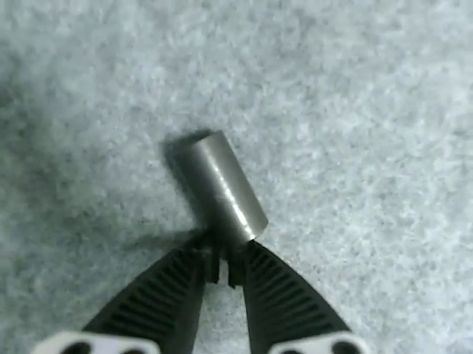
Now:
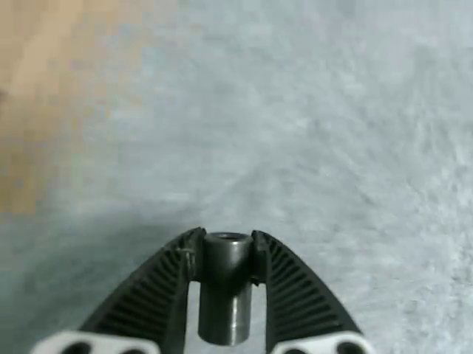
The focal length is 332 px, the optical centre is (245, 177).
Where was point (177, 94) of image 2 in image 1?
out of view
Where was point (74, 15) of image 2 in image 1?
out of view
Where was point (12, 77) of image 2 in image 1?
out of view
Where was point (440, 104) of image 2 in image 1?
out of view
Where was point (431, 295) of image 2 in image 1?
[420, 164]
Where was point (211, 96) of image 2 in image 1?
out of view
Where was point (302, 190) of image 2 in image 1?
[190, 21]
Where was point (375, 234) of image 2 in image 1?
[326, 80]
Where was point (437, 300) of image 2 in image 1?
[429, 171]
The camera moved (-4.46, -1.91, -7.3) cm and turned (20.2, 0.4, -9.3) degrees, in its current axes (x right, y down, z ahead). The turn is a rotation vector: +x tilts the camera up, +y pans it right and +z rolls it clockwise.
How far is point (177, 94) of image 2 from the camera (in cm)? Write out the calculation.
Match in image 1: out of view, so can't triangulate
Depth ≈ 19.4 cm
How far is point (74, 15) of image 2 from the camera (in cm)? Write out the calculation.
Match in image 1: out of view, so can't triangulate
Depth ≈ 20.0 cm
